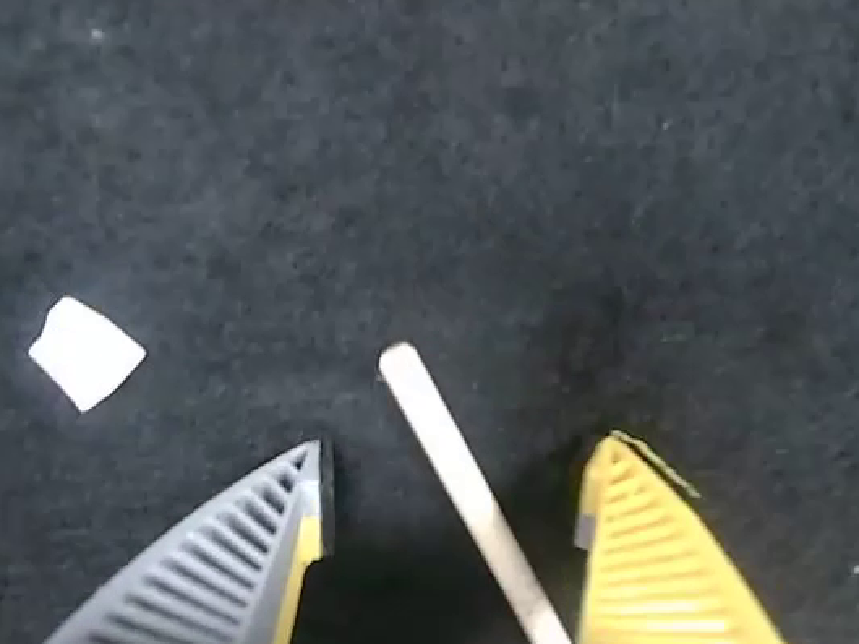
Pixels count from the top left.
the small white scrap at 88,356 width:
15 mm
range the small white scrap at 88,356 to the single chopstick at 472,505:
65 mm
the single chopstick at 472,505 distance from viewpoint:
121 mm
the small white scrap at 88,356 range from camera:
111 mm
